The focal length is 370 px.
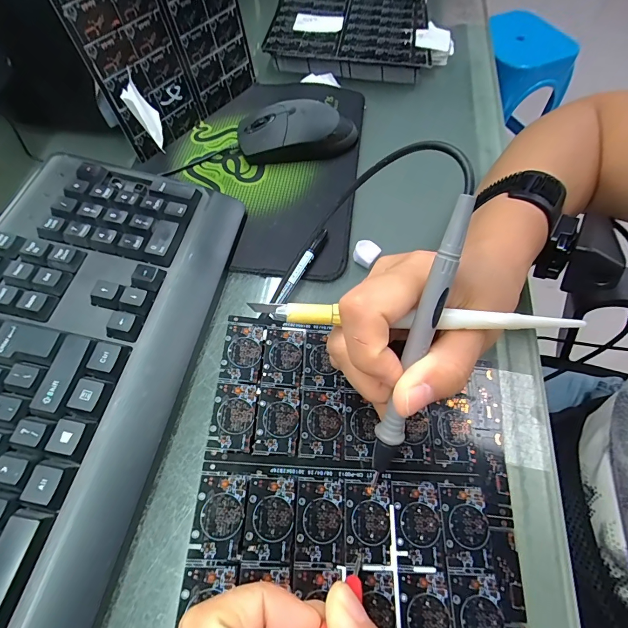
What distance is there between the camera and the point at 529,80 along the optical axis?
116.0 centimetres

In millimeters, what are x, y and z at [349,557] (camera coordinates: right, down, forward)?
(17, 116, 176)

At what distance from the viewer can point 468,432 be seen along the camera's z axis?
0.674 feet

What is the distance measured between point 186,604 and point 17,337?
181mm

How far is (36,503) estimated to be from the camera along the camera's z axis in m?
0.190

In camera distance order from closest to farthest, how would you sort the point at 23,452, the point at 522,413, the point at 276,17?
1. the point at 23,452
2. the point at 522,413
3. the point at 276,17

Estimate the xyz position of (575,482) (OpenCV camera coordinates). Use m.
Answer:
(0.231, 0.149, 0.328)

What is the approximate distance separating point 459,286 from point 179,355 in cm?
18.2

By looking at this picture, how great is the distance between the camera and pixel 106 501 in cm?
20.5

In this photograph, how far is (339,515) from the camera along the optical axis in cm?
18.4

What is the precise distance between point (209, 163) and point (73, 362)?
0.222m

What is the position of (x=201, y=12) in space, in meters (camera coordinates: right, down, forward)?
(-0.102, -0.274, 0.338)

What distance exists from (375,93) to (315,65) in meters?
0.077

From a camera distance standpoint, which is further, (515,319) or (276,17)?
(276,17)

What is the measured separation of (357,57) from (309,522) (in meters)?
0.456

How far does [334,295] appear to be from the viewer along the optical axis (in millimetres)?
294

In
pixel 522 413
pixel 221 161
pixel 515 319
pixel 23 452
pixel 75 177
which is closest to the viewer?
pixel 515 319

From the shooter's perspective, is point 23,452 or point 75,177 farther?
point 75,177

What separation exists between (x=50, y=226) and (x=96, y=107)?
146 millimetres

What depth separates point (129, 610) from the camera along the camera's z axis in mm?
196

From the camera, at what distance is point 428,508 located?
187 millimetres

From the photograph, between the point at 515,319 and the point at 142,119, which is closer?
the point at 515,319

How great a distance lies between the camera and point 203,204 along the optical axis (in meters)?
0.300
